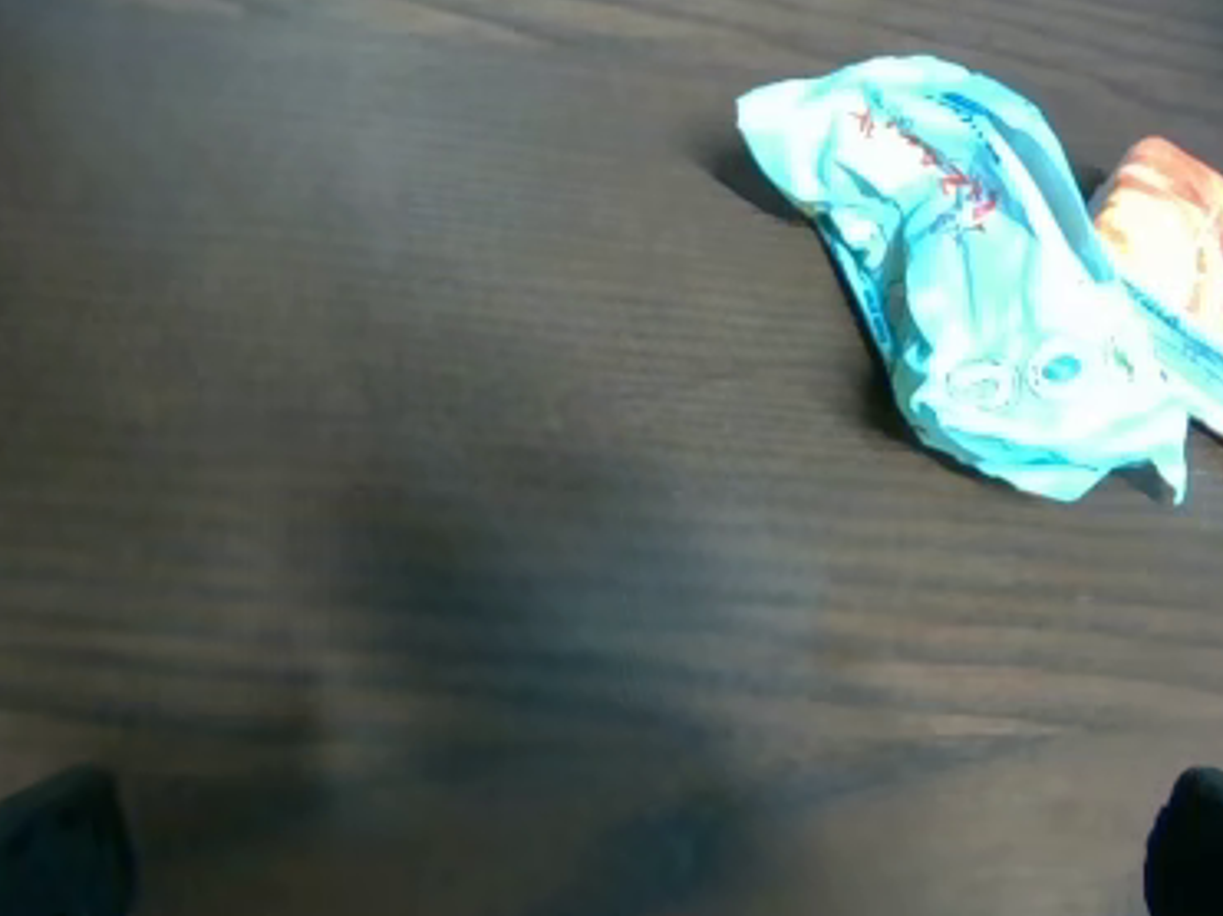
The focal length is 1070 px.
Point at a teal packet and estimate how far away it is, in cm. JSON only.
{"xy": [901, 143], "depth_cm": 22.6}
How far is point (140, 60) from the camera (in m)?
0.244
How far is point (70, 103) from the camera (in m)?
0.234
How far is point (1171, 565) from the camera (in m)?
0.229
